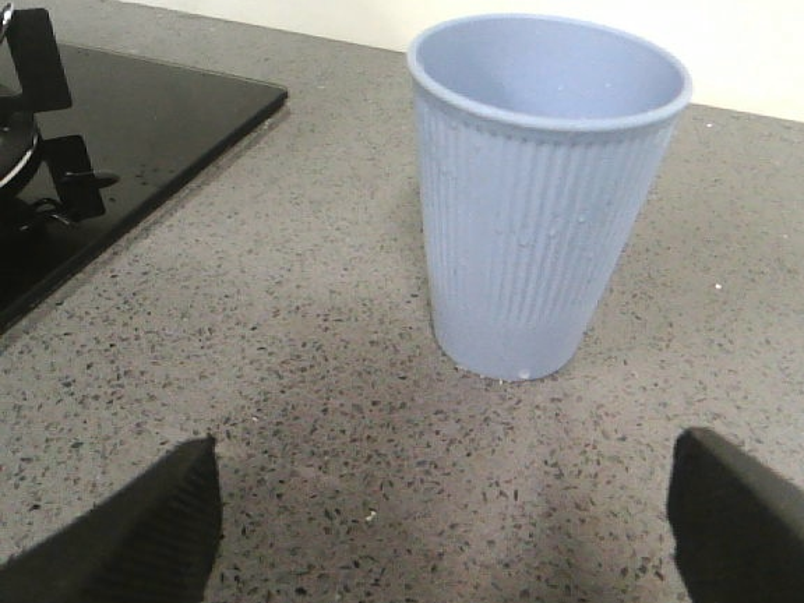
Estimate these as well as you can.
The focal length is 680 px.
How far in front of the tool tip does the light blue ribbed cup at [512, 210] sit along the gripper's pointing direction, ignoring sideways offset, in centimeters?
Looks like 8.0 centimeters.
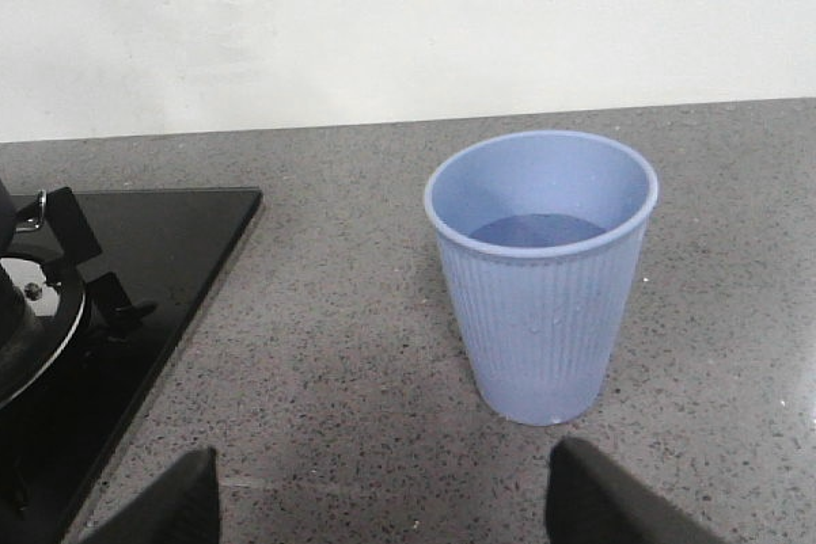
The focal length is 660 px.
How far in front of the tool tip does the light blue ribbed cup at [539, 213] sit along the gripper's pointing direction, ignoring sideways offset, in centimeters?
Looks like 18.4 centimeters.
